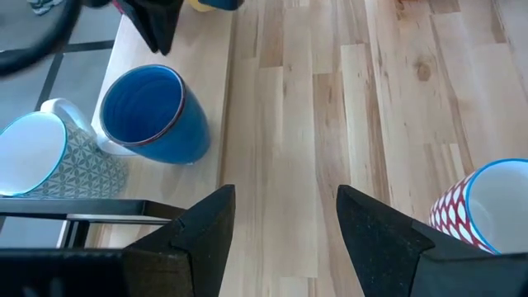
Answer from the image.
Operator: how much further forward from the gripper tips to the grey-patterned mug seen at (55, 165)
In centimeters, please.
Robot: 12.3 cm
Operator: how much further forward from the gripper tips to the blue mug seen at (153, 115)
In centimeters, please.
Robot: 19.4 cm
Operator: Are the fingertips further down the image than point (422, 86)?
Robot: yes
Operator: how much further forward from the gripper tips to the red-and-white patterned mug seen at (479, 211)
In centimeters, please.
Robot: 15.7 cm
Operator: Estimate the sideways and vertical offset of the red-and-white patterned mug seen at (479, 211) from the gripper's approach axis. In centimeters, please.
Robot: 22.7 cm to the right, then 10.8 cm down
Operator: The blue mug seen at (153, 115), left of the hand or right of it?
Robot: left
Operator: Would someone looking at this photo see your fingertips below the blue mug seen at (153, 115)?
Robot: yes
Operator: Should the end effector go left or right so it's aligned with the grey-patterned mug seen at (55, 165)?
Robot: left
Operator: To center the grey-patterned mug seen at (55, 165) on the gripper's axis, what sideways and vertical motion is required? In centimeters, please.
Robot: 20.0 cm to the left, then 3.8 cm down
